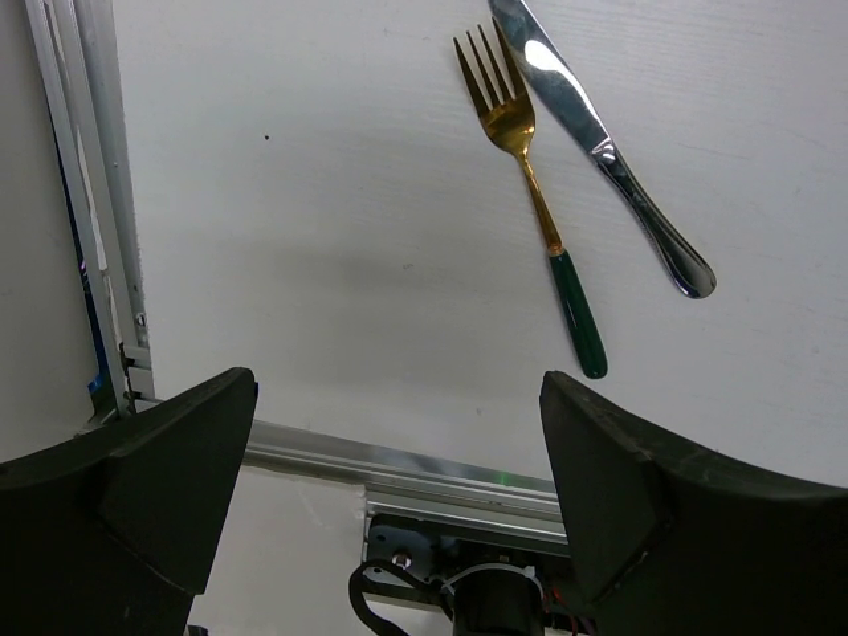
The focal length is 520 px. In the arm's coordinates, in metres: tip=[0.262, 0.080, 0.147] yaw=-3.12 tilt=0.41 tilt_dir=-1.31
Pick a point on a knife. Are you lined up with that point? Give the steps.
Knife: pixel (543, 65)
Where the gripper would land: (433, 231)
Offset right in the image ≈ 0.048 m
Offset up in the image ≈ 0.078 m
Image right, in the arm's axes = (cos(yaw), sin(yaw)) = (cos(-3.12), sin(-3.12)) = (-1.000, -0.022)
Image up, in the arm's axes = (-sin(yaw), cos(yaw)) = (0.022, -1.000)
Move = offset right × image right + offset up × image up = 0.048 × (-1.000, -0.022) + 0.078 × (0.022, -1.000) = (-0.046, -0.079) m
Target = tip + move = (0.262, 0.080) + (-0.046, -0.079) = (0.216, 0.001) m
Distance to move = √((-0.046)² + (-0.079)²) = 0.091 m
Lined up (within 0.02 m)? 0.091 ≥ 0.02, so no
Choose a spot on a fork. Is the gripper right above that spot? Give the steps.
Fork: pixel (508, 122)
Where the gripper would land: (433, 231)
Offset right in the image ≈ 0.034 m
Offset up in the image ≈ 0.054 m
Image right, in the arm's axes = (cos(yaw), sin(yaw)) = (cos(-3.12), sin(-3.12)) = (-1.000, -0.022)
Image up, in the arm's axes = (-sin(yaw), cos(yaw)) = (0.022, -1.000)
Move = offset right × image right + offset up × image up = 0.034 × (-1.000, -0.022) + 0.054 × (0.022, -1.000) = (-0.033, -0.055) m
Target = tip + move = (0.262, 0.080) + (-0.033, -0.055) = (0.229, 0.025) m
Distance to move = √((-0.033)² + (-0.055)²) = 0.064 m
Lined up (within 0.02 m)? 0.064 ≥ 0.02, so no
